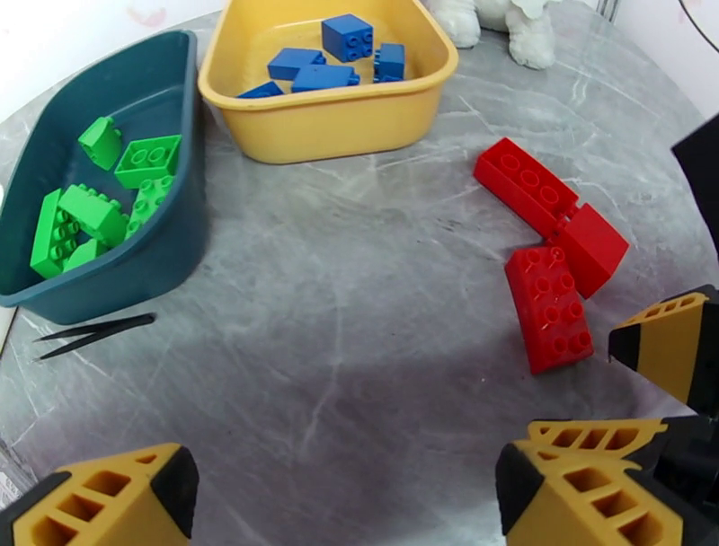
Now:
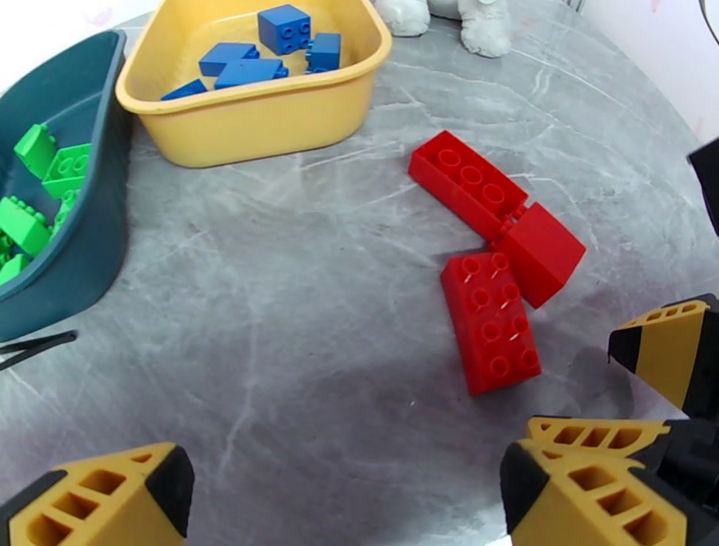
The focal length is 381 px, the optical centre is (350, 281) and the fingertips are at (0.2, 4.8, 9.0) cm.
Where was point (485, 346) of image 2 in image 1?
[546, 328]
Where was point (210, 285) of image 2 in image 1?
[296, 271]
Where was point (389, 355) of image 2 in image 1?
[462, 336]
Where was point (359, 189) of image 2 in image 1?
[430, 188]
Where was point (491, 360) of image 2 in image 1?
[551, 341]
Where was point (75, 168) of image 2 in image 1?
[151, 159]
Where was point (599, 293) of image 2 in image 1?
[639, 287]
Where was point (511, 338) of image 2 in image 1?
[568, 321]
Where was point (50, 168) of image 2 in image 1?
[122, 158]
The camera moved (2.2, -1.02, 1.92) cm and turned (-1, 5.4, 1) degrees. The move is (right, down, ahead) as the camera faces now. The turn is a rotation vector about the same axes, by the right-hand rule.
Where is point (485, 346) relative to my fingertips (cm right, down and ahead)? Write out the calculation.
Same point in image 1: (546, 328)
Lens distortion: small
Corrected for the turn = (546, 328) rotated by (1, -5.4, -1) degrees = (503, 316)
Disparity in y = 316 - 346 = -30 px
Pixels from centre = 316 - 281 = 35 px
Depth = (focal length * move down - pixels from centre * move ahead) / disparity = (381 * (-1.02) - 35 * 1.92) / (-30) = (-388.62 - 67.2) / (-30) = -455.82 / (-30) = 15.2 cm
Right of the camera ~ 5.8 cm
Down from the camera ~ 2.8 cm
Offset = (right, down, depth) - fingertips = (5.8, 2.8, 15.2) - (0.2, 4.8, 9.0) = (5.6, -2.0, 6.2) cm
Between the fingers? no
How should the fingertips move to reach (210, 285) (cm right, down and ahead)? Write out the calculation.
Same point in image 1: (296, 271)
Lens distortion: too large to triangulate
Depth ~ 18.4 cm
Right of the camera ~ -7.1 cm
Down from the camera ~ 0.2 cm
Offset = (right, down, depth) - fingertips = (-7.1, 0.2, 18.4) - (0.2, 4.8, 9.0) = (-7.3, -4.6, 9.4) cm
Between the fingers? no
